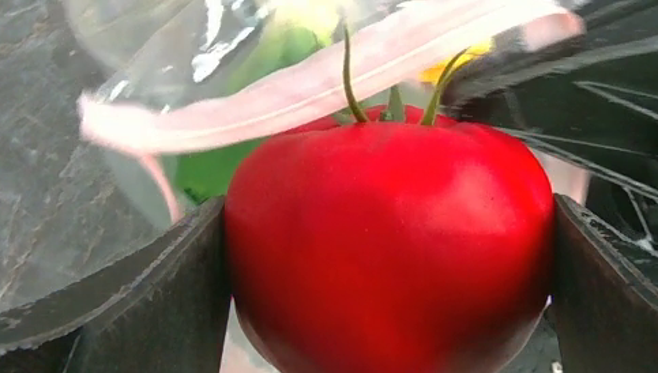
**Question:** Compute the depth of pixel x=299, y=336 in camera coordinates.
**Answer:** Maybe 114 mm.

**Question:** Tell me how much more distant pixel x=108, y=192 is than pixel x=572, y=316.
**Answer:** Around 222 mm, I think.

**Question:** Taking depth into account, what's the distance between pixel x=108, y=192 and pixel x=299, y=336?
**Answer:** ~255 mm

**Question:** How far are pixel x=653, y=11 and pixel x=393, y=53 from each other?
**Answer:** roughly 69 mm

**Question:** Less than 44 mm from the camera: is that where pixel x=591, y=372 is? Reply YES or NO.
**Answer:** NO

